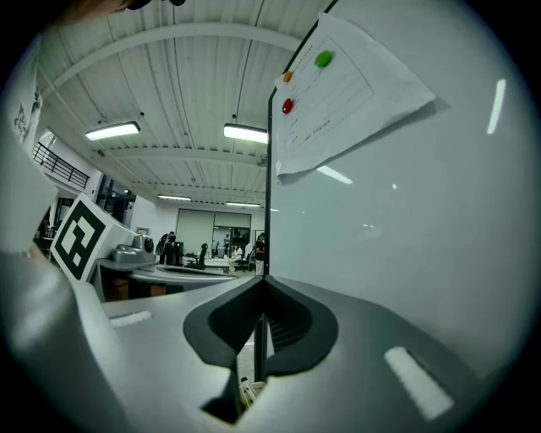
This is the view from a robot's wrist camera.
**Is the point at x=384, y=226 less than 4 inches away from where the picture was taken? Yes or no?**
yes

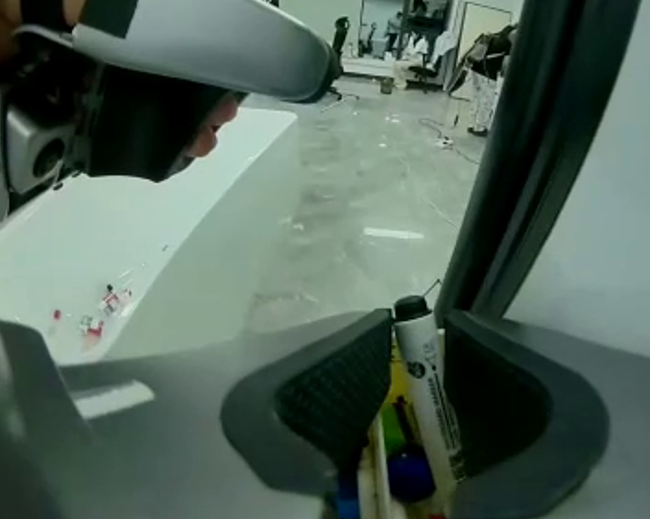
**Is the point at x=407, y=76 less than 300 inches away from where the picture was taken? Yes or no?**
yes

